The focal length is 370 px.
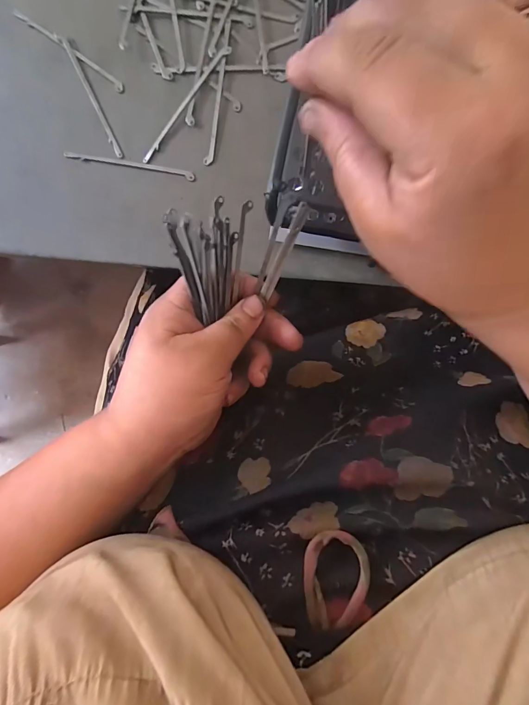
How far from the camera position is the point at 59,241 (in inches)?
12.15

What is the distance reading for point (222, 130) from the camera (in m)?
0.302

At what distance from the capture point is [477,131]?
0.337ft

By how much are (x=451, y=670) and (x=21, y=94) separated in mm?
468

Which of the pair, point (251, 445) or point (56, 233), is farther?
point (56, 233)

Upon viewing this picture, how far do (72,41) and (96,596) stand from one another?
0.400 metres

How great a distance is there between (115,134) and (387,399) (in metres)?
0.308

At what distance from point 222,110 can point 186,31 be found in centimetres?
6.8

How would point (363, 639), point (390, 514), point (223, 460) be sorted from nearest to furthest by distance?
point (363, 639)
point (390, 514)
point (223, 460)

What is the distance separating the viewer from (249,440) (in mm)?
242

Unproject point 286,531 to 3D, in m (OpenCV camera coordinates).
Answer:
(0.012, 0.099, 0.203)

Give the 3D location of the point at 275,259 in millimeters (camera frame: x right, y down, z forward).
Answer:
(7, -58, 227)

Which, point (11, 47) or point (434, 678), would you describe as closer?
point (434, 678)

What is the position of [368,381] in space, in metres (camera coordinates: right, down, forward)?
(0.080, 0.022, 0.281)

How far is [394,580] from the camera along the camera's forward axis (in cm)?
19.0

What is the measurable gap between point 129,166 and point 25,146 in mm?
87

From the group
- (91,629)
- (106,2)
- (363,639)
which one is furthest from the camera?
(106,2)

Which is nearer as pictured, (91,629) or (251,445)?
(91,629)

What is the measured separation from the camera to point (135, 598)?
142 mm

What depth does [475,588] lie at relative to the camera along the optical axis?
0.161m

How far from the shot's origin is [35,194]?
0.309 m

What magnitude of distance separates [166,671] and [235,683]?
24mm

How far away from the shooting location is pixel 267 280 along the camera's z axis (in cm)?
23.1
